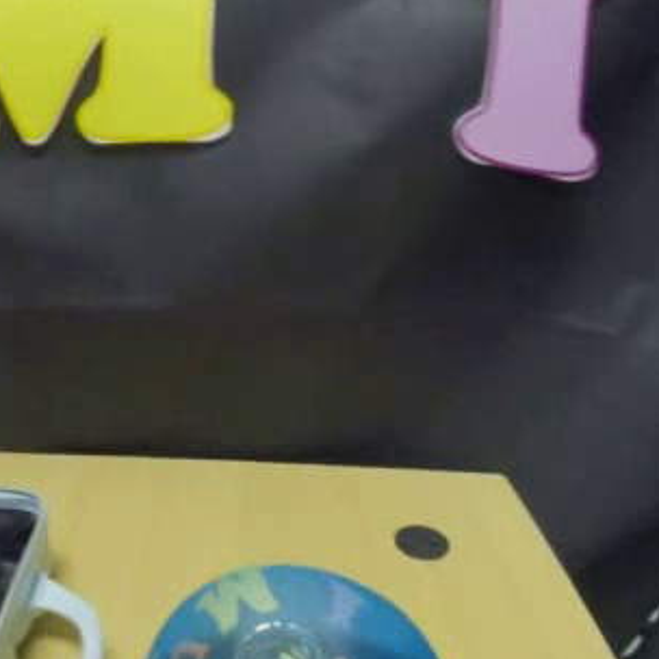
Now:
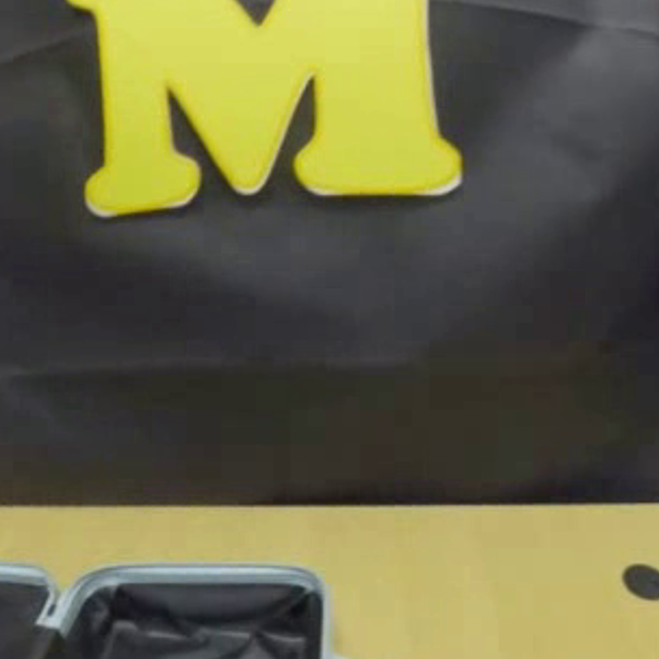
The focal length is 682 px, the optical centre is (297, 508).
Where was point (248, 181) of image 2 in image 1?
[35, 132]
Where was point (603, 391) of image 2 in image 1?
[384, 343]
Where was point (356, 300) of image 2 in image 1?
[129, 245]
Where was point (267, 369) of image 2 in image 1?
[47, 314]
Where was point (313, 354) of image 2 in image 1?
[88, 299]
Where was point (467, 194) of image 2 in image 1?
[236, 140]
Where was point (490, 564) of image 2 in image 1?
[250, 513]
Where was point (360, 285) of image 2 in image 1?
[133, 230]
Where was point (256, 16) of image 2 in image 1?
out of view
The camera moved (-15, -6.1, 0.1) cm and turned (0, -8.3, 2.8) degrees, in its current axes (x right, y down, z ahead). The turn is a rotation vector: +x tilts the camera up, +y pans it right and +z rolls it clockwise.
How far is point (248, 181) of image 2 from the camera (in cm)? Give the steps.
Same point in image 1: (35, 132)
Lens distortion: too large to triangulate
Estimated depth ≈ 58.8 cm
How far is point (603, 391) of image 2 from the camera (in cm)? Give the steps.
Same point in image 1: (384, 343)
Lens distortion: too large to triangulate
Estimated depth ≈ 67.5 cm
